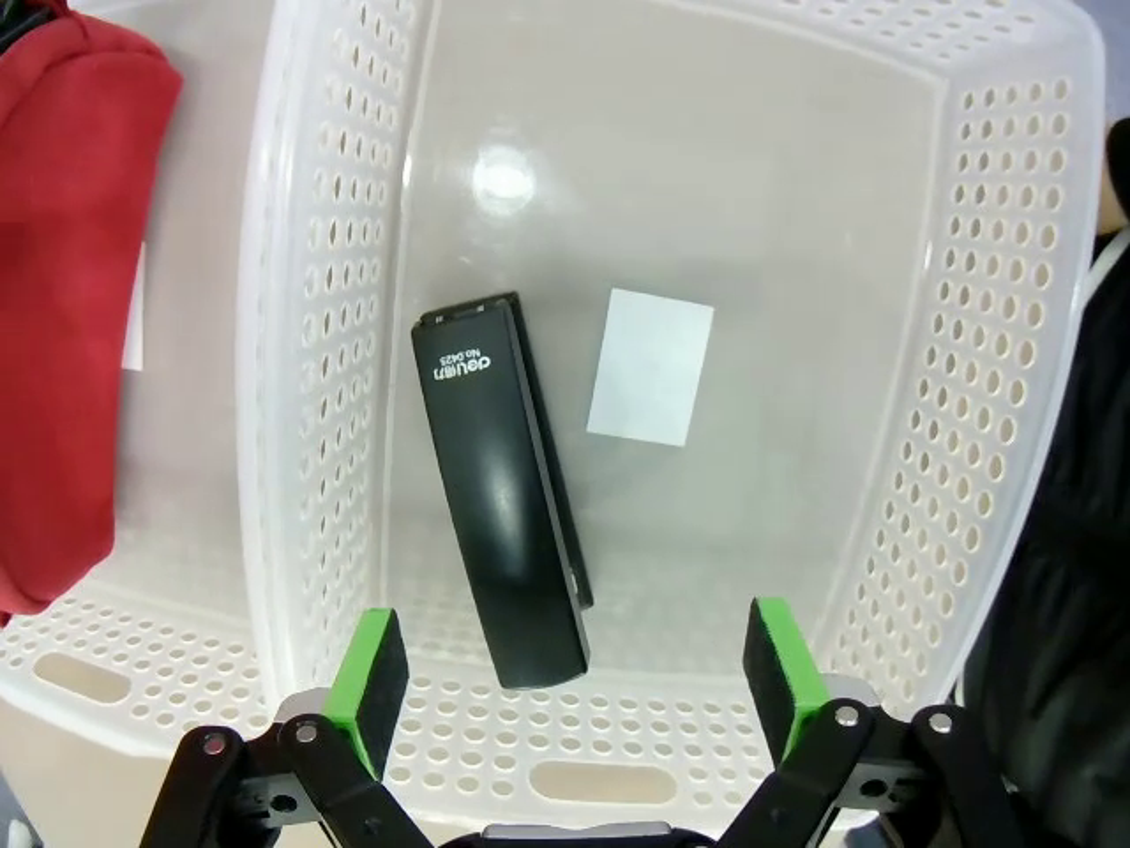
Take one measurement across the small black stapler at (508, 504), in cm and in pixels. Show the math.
True size ≈ 11.6 cm
Endpoints: (459, 304), (553, 686)
Size in pixels = sqrt((553 - 459)^2 + (686 - 304)^2) = 393 px
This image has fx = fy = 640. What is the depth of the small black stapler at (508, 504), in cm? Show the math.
Depth = focal length * true size / size in pixels = 640 * 11.6 / 393 = 18.9 cm
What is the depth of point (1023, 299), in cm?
15.2
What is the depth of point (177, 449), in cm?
22.2
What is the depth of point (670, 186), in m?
0.197
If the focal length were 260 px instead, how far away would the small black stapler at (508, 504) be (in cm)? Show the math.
Depth = focal length * true size / size in pixels = 260 * 11.6 / 393 = 7.7 cm
